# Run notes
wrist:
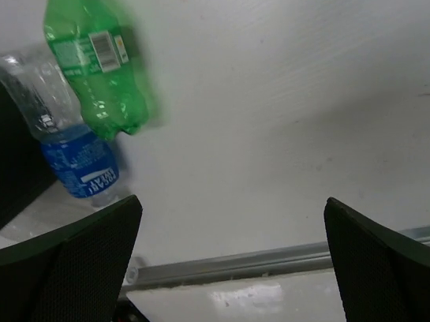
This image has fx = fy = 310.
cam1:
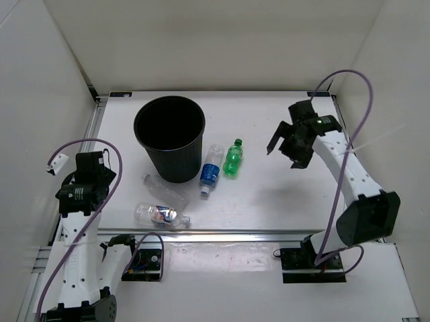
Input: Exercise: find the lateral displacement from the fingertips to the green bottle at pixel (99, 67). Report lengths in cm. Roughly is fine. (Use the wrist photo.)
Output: 12 cm left
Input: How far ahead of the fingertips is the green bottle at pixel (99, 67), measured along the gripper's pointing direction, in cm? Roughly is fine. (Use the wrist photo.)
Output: Roughly 15 cm
